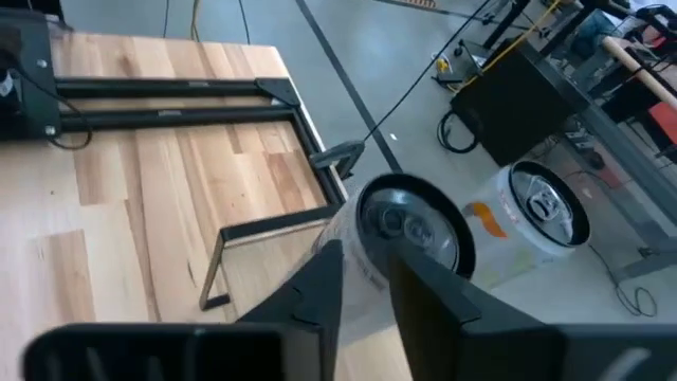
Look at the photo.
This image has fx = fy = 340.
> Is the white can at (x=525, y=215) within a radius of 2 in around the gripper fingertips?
no
